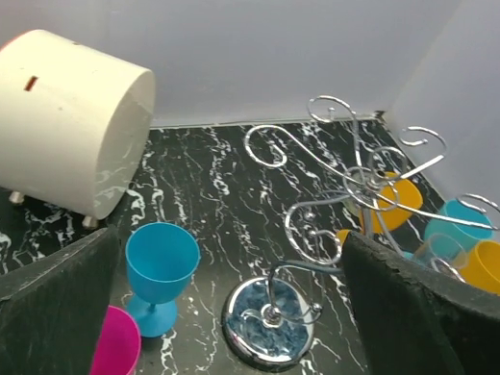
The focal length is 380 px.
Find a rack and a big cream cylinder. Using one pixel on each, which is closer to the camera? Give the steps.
Rack: pixel (269, 318), depth ≈ 56.0 cm
Big cream cylinder: pixel (62, 112), depth ≈ 45.6 cm
Depths: 45.6 < 56.0
Answer: big cream cylinder
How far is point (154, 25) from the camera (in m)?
0.682
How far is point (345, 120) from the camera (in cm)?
101.6
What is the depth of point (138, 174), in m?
0.720
